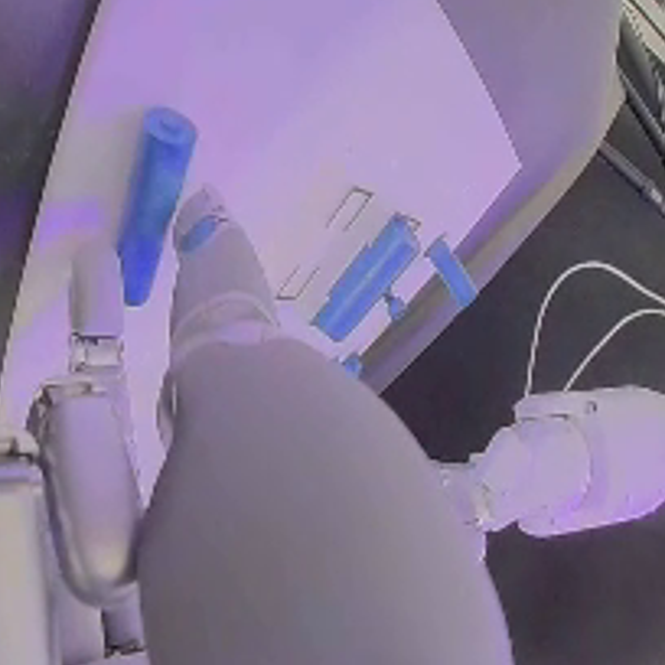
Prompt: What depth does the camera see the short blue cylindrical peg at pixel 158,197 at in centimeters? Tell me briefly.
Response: Maybe 11.0 cm.

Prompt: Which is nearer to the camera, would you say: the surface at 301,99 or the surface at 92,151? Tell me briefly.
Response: Closer: the surface at 92,151

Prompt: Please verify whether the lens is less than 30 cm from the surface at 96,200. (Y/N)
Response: Y

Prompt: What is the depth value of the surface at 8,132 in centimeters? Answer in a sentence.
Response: Its depth is about 8.0 cm.

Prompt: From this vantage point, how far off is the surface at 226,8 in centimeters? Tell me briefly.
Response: 10.1 cm.

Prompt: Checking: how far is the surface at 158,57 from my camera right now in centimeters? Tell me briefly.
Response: Around 9.6 cm.

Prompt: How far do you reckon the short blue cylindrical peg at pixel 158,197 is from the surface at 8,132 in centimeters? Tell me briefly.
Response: 4.1 cm or so.

